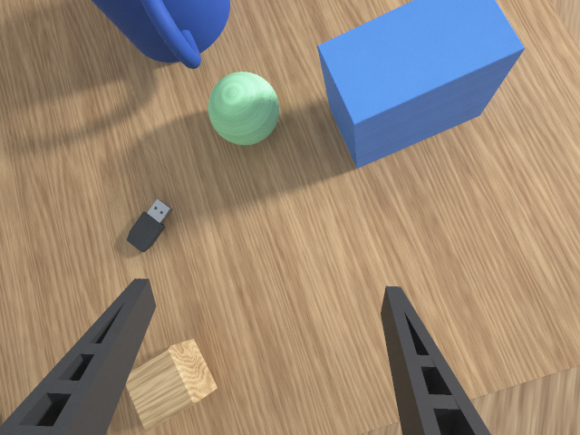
* **distance camera to the block at (169, 383):** 21 cm
* **the plug at (149, 226) depth value:** 25 cm
* **the point at (256, 231) depth from viewpoint:** 24 cm
* **foreground pick, the point at (553, 257) vs the point at (309, 44):** the point at (553, 257)
* **the ball at (243, 108) camera distance:** 22 cm
* **range to the point at (506, 289):** 21 cm
* **3D distance between the block at (169, 383) and the ball at (243, 108):** 15 cm
* **the point at (303, 317) distance from viewpoint:** 23 cm
